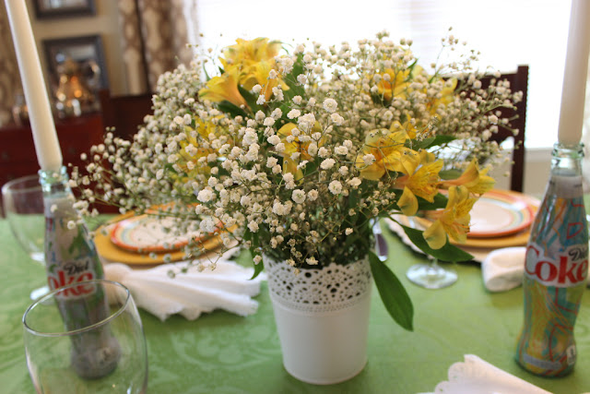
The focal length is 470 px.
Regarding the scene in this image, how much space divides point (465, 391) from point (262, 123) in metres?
0.38

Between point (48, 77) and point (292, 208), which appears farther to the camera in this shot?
point (48, 77)

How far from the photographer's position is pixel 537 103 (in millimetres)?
2613

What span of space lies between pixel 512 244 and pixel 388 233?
24cm

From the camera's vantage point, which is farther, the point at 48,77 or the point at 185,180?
the point at 48,77

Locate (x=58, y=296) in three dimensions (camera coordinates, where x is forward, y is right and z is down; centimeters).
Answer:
(53, -27, 11)

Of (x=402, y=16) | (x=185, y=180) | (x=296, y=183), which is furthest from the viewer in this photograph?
(x=402, y=16)

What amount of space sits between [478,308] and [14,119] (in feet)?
9.24

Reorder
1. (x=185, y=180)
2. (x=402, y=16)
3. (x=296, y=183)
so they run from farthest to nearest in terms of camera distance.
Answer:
(x=402, y=16) > (x=185, y=180) > (x=296, y=183)

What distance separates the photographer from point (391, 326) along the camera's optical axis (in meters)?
0.70

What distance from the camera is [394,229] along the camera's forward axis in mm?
978

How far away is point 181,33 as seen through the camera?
2.40 m

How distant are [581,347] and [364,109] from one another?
432 mm

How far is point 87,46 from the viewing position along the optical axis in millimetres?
2732

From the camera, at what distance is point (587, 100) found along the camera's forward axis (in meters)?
2.34

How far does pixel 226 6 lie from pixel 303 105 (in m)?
2.27

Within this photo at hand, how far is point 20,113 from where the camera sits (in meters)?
2.52

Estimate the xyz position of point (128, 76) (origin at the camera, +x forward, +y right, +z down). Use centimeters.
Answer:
(255, -91, -66)

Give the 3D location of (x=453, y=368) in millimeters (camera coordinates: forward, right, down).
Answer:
(554, 187, 203)

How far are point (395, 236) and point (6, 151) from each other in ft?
7.51

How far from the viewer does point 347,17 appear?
8.20 feet

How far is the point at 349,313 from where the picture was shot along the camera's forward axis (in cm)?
57

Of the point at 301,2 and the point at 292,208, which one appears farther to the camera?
the point at 301,2
